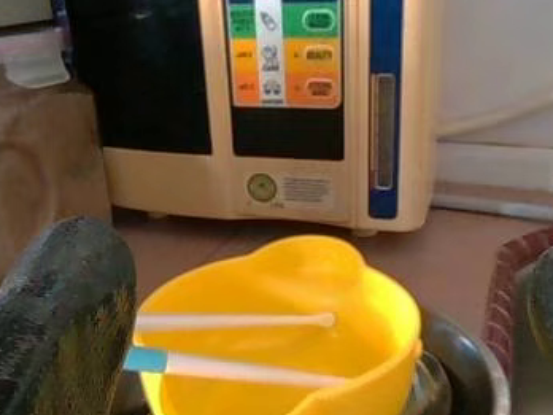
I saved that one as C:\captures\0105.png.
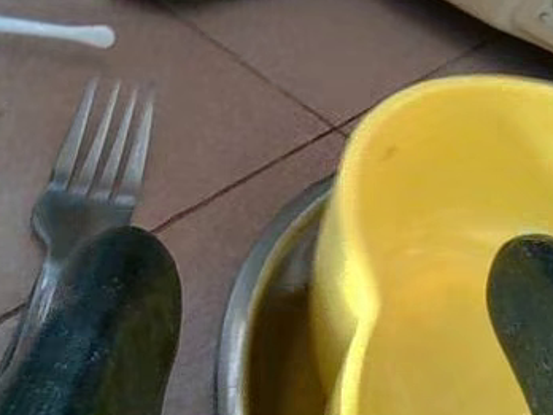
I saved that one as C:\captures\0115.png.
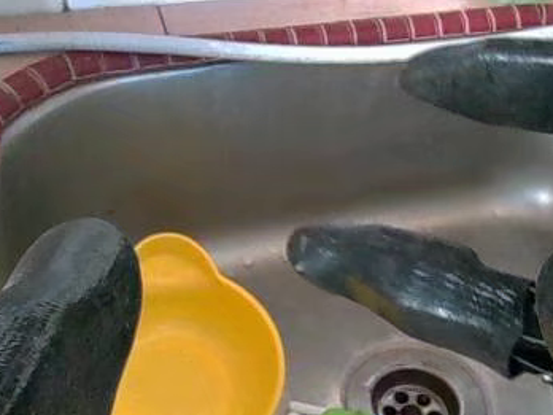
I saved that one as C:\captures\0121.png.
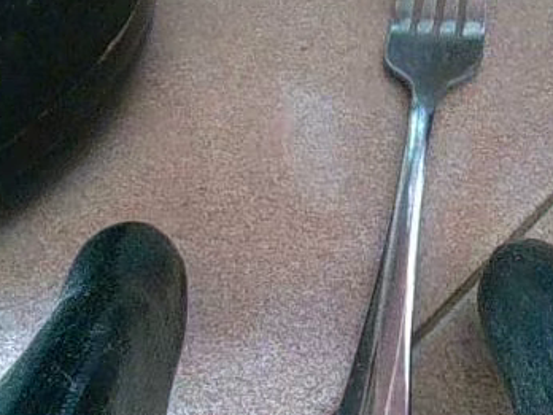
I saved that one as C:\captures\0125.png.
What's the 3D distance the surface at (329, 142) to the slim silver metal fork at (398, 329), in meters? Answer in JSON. {"value_m": 0.051}
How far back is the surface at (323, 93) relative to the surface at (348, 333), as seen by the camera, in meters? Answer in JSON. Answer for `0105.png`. {"value_m": 0.097}
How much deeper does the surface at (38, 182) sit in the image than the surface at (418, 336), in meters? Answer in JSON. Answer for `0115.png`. {"value_m": 0.024}
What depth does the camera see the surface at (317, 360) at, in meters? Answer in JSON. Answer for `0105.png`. {"value_m": 0.279}
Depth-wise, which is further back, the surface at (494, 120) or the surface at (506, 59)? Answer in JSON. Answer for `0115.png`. {"value": "surface at (506, 59)"}
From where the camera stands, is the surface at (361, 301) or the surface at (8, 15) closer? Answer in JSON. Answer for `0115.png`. {"value": "surface at (361, 301)"}
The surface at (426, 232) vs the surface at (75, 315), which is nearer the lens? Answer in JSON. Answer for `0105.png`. {"value": "surface at (75, 315)"}
